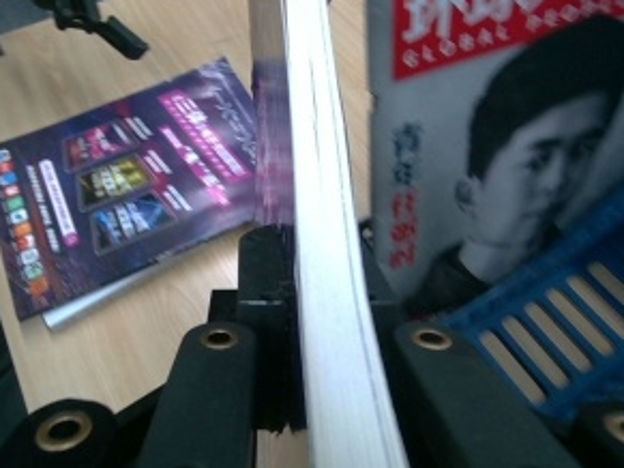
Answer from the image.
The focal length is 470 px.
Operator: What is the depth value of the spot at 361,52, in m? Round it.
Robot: 0.54 m.
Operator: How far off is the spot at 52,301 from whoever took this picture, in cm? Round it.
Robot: 33 cm.
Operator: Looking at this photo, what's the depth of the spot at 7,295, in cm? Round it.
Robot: The spot at 7,295 sits about 36 cm away.
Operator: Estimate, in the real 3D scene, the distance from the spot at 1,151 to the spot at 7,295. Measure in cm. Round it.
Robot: 14 cm or so.
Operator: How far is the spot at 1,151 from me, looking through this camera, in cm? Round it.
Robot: Somewhere near 40 cm.
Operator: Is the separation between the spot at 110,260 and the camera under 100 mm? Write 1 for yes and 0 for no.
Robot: 0
